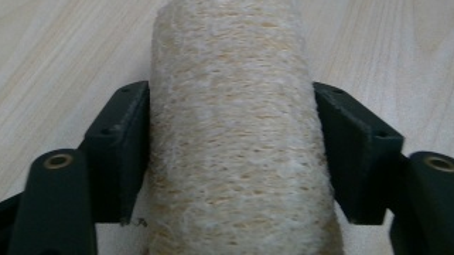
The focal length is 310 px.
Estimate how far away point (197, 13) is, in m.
0.07
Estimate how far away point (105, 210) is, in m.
0.07
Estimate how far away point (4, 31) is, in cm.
13.5
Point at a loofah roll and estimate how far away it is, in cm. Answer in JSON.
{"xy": [243, 201], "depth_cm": 5.5}
